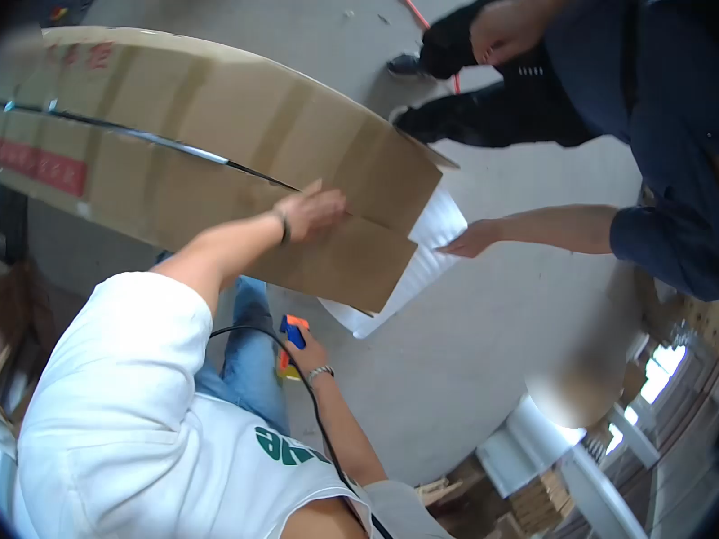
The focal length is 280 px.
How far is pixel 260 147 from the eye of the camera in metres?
0.455

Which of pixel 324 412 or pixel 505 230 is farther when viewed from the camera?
pixel 505 230

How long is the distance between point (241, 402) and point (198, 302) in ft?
1.127

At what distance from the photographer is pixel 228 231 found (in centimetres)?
31.9

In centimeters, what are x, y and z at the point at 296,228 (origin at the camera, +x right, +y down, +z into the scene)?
(-12.1, -8.0, 52.2)

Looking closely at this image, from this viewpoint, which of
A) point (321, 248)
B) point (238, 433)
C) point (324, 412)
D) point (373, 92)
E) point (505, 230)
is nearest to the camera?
point (238, 433)

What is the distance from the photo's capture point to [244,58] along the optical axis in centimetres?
35.5

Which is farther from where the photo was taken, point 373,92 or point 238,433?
point 373,92

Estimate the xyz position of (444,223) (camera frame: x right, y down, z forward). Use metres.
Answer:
(0.262, -0.141, 0.816)

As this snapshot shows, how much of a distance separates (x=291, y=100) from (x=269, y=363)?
56.2 centimetres

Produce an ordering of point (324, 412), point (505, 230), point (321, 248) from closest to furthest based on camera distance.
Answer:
1. point (324, 412)
2. point (505, 230)
3. point (321, 248)

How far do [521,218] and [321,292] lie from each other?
1.563 ft

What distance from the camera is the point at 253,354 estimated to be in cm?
60.1

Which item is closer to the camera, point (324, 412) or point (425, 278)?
point (324, 412)

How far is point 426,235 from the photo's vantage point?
0.826 m

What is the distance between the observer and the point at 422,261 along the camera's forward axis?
0.867m

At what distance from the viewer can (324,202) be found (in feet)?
1.755

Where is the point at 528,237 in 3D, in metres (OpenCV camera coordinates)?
(0.342, -0.065, 0.484)

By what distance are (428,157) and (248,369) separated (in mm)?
641

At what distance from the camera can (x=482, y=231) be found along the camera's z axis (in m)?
0.528

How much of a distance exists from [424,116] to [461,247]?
1.483 feet

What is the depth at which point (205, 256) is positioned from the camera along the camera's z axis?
0.865ft

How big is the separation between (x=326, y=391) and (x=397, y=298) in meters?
0.489
